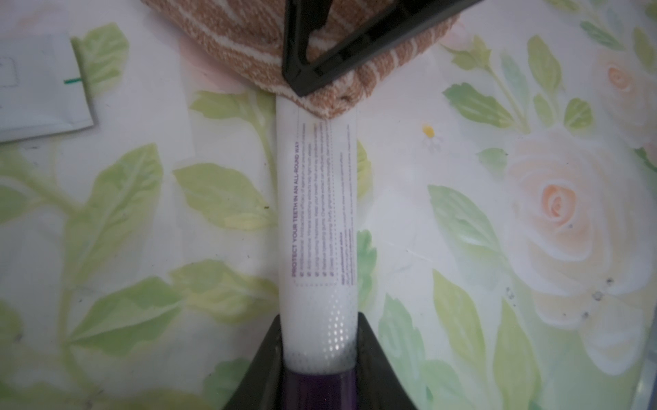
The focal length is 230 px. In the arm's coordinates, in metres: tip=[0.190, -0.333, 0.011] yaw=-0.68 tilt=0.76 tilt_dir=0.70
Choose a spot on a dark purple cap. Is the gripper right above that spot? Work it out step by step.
Dark purple cap: at (327, 392)
Going straight down, the gripper lands at: (323, 329)
Gap right in the image ~ -0.003 m
Gap up in the image ~ -0.011 m
Image right, in the arm's axes = (cos(yaw), sin(yaw)) = (cos(-0.68), sin(-0.68)) = (0.778, -0.629)
Image up, in the arm's axes = (-sin(yaw), cos(yaw)) = (0.629, 0.778)
Move = gap right * image right + gap up * image up = -0.003 * (0.778, -0.629) + (-0.011) * (0.629, 0.778) = (-0.009, -0.007) m
New position = tip + move = (0.190, -0.333) + (-0.009, -0.007) = (0.181, -0.340) m
Length of the move = sqrt((-0.009)**2 + (-0.007)**2) = 0.011 m
Lined up (within 0.02 m)? 0.011 < 0.02, so yes
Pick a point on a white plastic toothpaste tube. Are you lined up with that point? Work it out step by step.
White plastic toothpaste tube: at (316, 142)
Going straight down, the gripper lands at: (323, 329)
Gap right in the image ~ -0.005 m
Gap up in the image ~ 0.077 m
Image right, in the arm's axes = (cos(yaw), sin(yaw)) = (cos(-0.68), sin(-0.68)) = (0.778, -0.629)
Image up, in the arm's axes = (-sin(yaw), cos(yaw)) = (0.629, 0.778)
Move = gap right * image right + gap up * image up = -0.005 * (0.778, -0.629) + 0.077 * (0.629, 0.778) = (0.045, 0.063) m
New position = tip + move = (0.190, -0.333) + (0.045, 0.063) = (0.235, -0.270) m
Length of the move = sqrt(0.045**2 + 0.063**2) = 0.077 m
Lined up (within 0.02 m)? 0.077 >= 0.02, so no
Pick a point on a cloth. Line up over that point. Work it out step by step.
Cloth: at (236, 29)
Going straight down, the gripper lands at: (323, 329)
Gap right in the image ~ -0.047 m
Gap up in the image ~ 0.136 m
Image right, in the arm's axes = (cos(yaw), sin(yaw)) = (cos(-0.68), sin(-0.68)) = (0.778, -0.629)
Image up, in the arm's axes = (-sin(yaw), cos(yaw)) = (0.629, 0.778)
Move = gap right * image right + gap up * image up = -0.047 * (0.778, -0.629) + 0.136 * (0.629, 0.778) = (0.049, 0.135) m
New position = tip + move = (0.190, -0.333) + (0.049, 0.135) = (0.239, -0.198) m
Length of the move = sqrt(0.049**2 + 0.135**2) = 0.144 m
Lined up before the move (within 0.02 m)? 0.144 >= 0.02, so no
